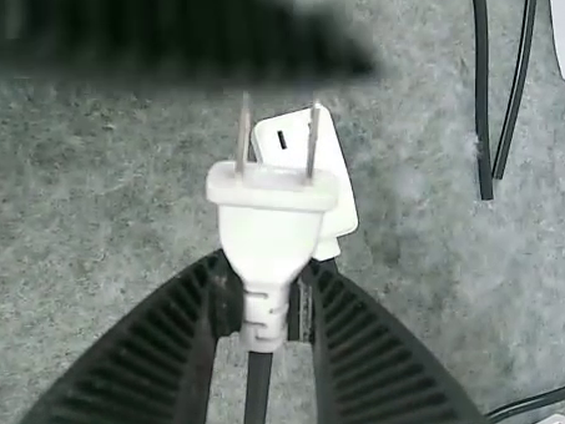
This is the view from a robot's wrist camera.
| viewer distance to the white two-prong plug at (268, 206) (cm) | 11.6 |
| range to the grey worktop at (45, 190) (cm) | 20.7 |
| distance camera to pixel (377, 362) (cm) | 9.7 |
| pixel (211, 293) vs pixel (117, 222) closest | pixel (211, 293) |
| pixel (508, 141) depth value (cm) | 24.0 |
